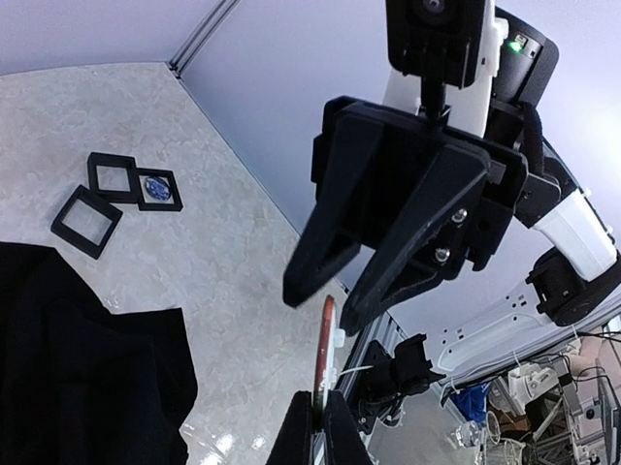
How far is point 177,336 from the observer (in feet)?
1.204

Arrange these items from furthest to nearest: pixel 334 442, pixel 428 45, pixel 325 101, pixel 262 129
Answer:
1. pixel 262 129
2. pixel 325 101
3. pixel 428 45
4. pixel 334 442

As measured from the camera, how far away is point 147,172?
18.08 inches

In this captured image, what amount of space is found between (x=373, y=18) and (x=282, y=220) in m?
0.423

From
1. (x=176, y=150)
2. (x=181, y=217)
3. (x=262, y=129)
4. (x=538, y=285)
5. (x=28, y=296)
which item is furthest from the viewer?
(x=262, y=129)

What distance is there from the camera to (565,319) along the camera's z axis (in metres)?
0.344

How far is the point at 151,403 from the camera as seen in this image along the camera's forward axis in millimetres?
213

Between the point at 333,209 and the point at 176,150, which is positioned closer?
the point at 333,209

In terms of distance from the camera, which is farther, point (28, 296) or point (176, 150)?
point (176, 150)

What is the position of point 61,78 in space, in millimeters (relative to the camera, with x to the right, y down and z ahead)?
(-400, -243, 408)

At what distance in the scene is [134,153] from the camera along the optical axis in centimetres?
46.5

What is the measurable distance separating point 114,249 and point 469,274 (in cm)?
64.6

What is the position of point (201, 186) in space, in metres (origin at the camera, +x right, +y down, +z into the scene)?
(-0.179, -0.071, 0.541)

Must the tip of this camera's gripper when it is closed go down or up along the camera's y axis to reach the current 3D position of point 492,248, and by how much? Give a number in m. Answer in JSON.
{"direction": "up", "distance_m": 0.044}

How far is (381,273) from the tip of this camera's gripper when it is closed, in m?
0.045

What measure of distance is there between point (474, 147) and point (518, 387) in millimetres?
1408

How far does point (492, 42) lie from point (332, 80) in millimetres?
544

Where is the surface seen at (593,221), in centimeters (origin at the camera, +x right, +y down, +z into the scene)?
(27.7, -0.8, 25.0)

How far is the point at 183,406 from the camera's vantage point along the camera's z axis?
0.324 metres

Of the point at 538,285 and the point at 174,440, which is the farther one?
the point at 538,285

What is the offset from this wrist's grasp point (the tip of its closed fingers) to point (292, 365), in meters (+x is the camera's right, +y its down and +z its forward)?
(-0.026, 0.151, 0.386)

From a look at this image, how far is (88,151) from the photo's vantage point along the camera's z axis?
1.315 ft

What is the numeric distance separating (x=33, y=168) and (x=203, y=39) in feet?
1.619

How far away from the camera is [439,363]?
46.2cm

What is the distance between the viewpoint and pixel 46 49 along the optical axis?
37.2cm

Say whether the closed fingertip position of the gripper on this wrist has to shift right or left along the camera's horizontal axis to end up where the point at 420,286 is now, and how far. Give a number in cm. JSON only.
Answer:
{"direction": "right", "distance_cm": 4.6}

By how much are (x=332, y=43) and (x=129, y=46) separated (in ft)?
1.297
